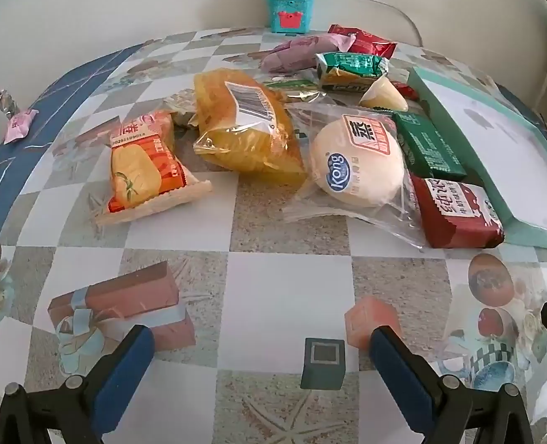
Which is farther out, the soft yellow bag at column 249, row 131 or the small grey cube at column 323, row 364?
the soft yellow bag
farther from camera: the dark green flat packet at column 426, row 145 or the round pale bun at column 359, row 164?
the dark green flat packet
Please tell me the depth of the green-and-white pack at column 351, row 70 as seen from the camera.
0.181 m
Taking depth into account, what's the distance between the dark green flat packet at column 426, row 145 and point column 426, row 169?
0.023 m
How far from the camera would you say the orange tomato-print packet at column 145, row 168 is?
0.120 m
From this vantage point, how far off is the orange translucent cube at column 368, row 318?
0.107 m
